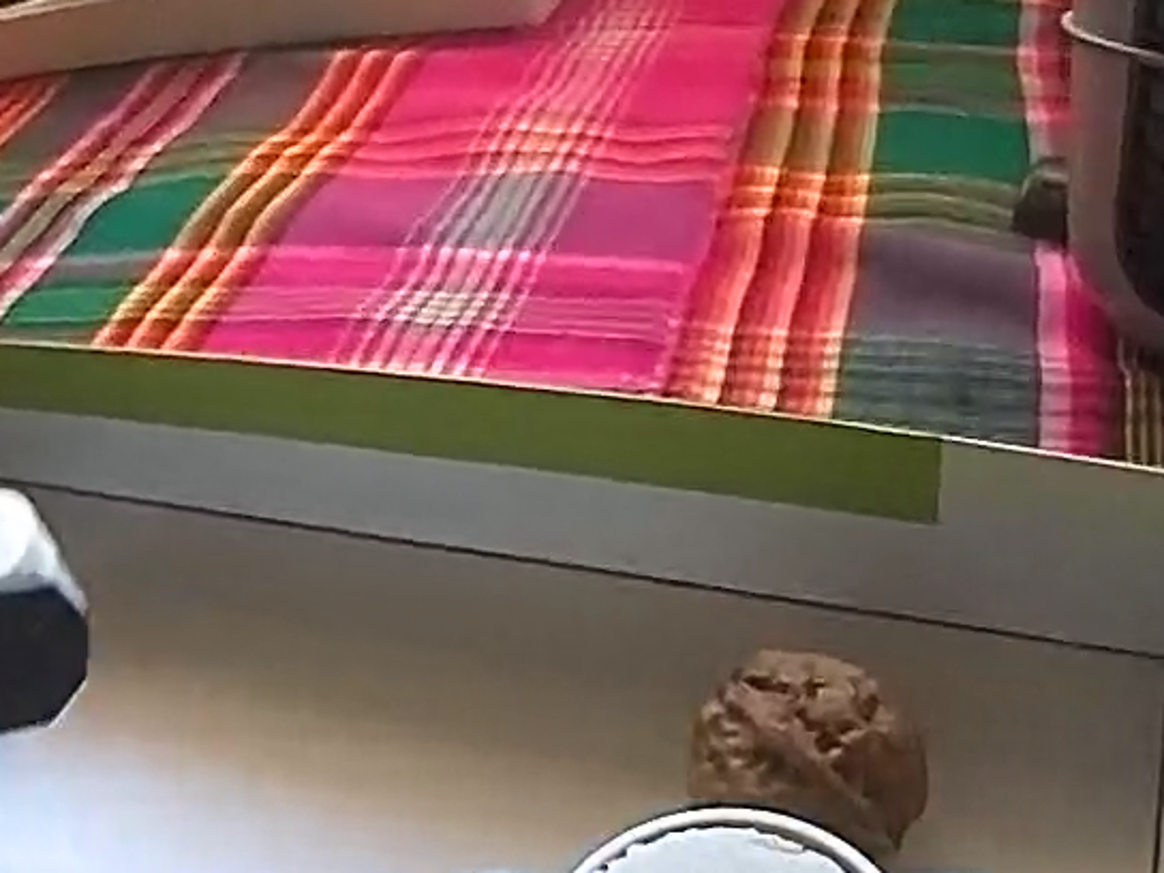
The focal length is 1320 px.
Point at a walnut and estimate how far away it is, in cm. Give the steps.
Position in the image: (799, 732)
Edges: (701, 710), (927, 780)
Size in pixels = √((927 - 701)² + (780 - 710)²) = 237 px
Real size ≈ 2.8 cm
Depth = focal length × real size / size in pixels = 1320 × 2.8 / 237 = 15.6 cm
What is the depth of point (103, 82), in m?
0.373
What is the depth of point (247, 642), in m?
0.196
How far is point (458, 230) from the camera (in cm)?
27.6
